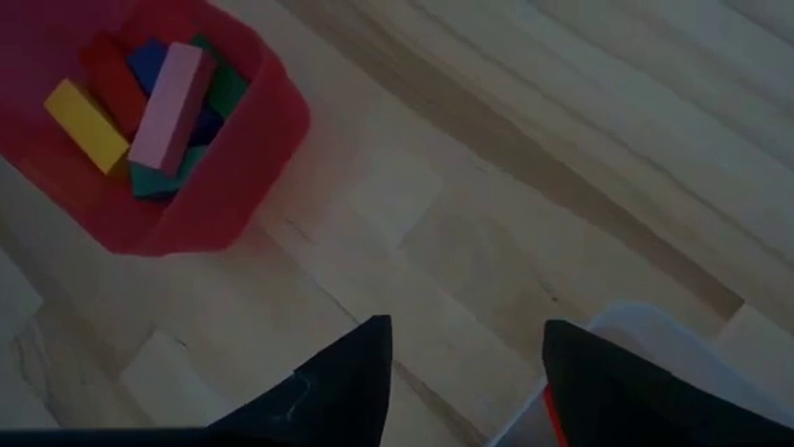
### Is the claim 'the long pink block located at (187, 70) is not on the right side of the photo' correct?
yes

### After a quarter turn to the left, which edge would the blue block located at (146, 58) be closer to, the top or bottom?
bottom

